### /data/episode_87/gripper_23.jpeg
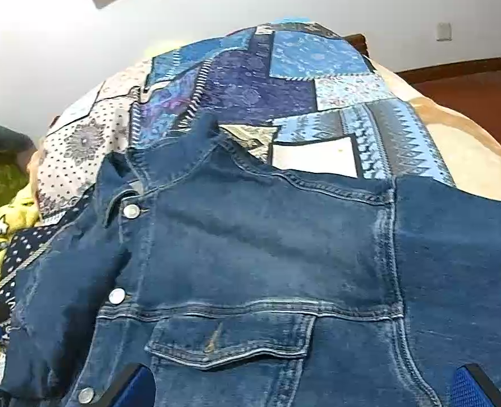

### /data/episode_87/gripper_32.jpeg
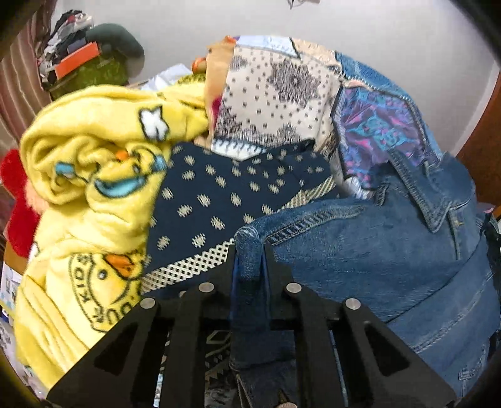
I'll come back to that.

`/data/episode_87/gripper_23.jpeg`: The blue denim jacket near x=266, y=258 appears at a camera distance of 28.9 centimetres.
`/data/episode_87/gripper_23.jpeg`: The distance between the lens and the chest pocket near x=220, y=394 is 20.0 centimetres.
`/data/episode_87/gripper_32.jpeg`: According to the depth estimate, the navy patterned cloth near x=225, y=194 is 17.7 centimetres from the camera.
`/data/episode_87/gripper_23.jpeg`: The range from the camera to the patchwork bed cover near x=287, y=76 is 64.0 centimetres.
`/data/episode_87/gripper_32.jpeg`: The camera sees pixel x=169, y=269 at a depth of 13.1 centimetres.
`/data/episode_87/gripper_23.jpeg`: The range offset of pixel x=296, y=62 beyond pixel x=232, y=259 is 37.2 centimetres.
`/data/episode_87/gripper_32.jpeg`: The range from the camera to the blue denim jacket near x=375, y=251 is 13.5 centimetres.
